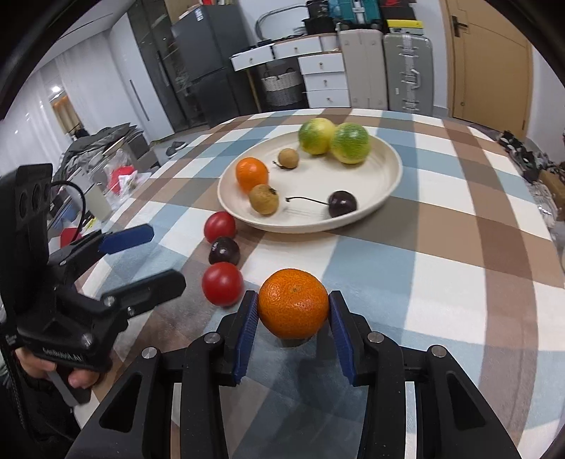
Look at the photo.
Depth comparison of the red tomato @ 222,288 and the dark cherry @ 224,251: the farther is the dark cherry.
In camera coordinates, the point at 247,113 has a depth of 214.9 centimeters.
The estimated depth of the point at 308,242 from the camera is 20.9 centimeters.
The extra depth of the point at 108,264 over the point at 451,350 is 15.2 centimeters.
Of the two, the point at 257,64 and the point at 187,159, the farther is the point at 257,64.
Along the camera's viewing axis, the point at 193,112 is 245.1 centimeters out.
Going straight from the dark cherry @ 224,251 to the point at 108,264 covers 26.1 centimeters.
